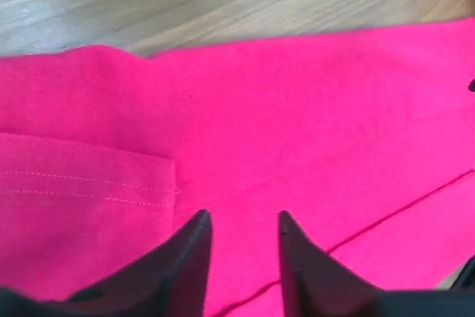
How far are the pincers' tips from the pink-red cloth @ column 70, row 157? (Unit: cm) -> 8
